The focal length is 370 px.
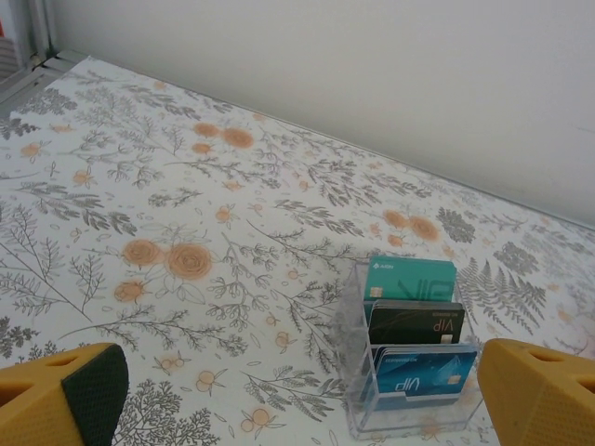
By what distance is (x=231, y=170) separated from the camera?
0.426m

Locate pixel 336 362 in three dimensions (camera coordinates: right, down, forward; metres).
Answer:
(0.036, 0.117, 0.306)

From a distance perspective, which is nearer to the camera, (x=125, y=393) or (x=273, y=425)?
(x=125, y=393)

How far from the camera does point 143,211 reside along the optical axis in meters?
0.348

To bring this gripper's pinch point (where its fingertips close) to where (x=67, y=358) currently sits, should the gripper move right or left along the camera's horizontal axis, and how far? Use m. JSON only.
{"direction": "left", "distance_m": 0.054}

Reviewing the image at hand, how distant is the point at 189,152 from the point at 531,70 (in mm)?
466

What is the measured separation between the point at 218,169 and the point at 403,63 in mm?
302

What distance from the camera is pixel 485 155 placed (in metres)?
0.591

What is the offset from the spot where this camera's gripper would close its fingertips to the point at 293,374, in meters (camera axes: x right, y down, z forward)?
(-0.002, 0.085, 0.195)

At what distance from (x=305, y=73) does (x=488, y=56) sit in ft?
0.817

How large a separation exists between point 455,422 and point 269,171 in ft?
1.038

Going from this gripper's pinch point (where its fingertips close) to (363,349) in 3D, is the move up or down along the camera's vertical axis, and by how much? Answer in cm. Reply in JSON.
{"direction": "down", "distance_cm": 5.9}

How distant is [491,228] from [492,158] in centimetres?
14.4

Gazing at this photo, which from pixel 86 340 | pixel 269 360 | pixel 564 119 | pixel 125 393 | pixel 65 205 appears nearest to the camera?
pixel 125 393

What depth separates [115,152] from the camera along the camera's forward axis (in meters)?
0.388

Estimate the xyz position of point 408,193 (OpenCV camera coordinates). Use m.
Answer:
(0.159, -0.041, 0.507)

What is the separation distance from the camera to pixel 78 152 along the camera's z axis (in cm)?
37.2

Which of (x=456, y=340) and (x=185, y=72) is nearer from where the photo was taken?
(x=456, y=340)

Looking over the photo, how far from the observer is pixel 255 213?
1.288 ft

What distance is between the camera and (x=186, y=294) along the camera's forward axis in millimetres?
306

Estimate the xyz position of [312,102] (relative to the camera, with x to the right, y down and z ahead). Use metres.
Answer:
(0.030, -0.186, 0.565)

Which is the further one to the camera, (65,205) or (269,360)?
(65,205)

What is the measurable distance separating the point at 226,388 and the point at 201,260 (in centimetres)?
11.5

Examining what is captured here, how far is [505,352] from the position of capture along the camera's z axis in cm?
8.2

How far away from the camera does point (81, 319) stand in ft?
0.876

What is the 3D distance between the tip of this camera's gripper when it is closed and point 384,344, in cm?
21.0

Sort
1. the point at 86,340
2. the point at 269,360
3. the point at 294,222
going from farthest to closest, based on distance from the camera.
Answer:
the point at 294,222 > the point at 269,360 > the point at 86,340
